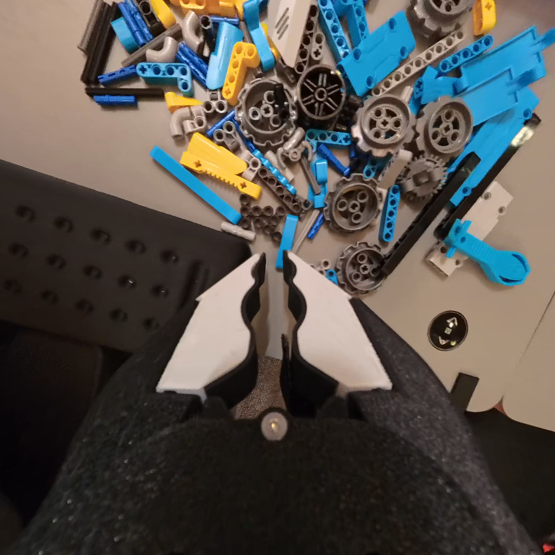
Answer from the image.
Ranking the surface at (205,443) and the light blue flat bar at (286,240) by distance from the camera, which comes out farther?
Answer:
the light blue flat bar at (286,240)
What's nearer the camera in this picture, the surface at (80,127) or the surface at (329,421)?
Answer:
the surface at (329,421)
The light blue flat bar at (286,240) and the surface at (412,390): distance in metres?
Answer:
about 0.12m
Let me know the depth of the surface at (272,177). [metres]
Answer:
about 0.16m
